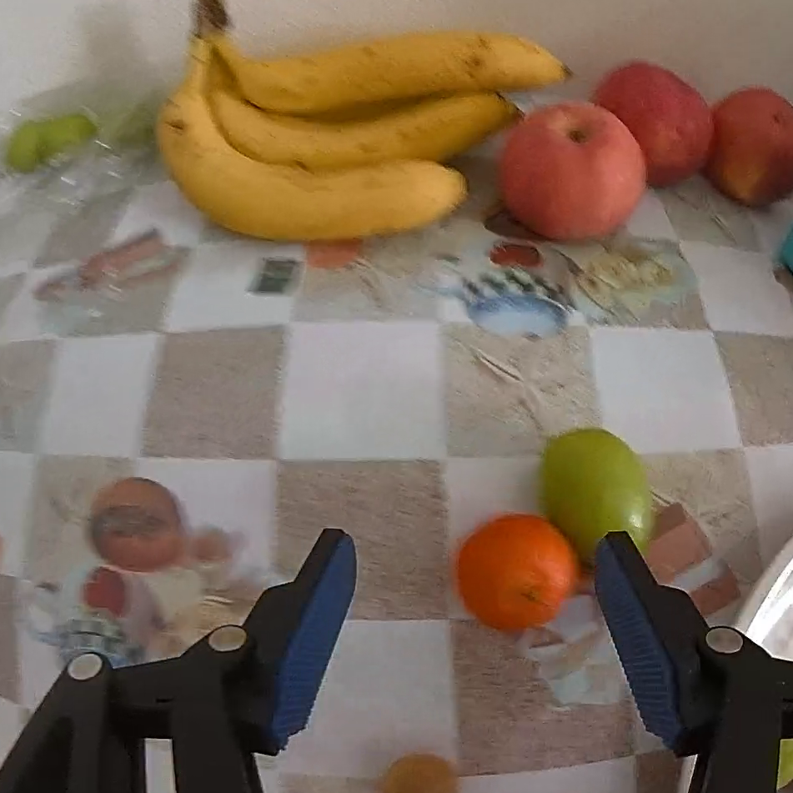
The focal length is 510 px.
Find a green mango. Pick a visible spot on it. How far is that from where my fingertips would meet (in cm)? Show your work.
Where the fingertips would meet: pixel (468, 537), depth ~ 13.1 cm
Green mango: pixel (593, 480), depth ~ 16.6 cm
Forward = object depth - fingertip depth = 16.6 - 13.1 = 3.5 cm
Right of the fingertips ~ 4.1 cm
Down from the fingertips ~ -0.9 cm
Distance = sqrt(forward**2 + right**2 + down**2) = sqrt(3.5**2 + 4.1**2 + (-0.9)**2) = 5.5 cm
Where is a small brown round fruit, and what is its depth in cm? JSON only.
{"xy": [417, 781], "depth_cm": 13.3}
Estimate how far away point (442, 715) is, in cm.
16.0
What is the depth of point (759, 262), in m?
0.27
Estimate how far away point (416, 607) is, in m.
0.18
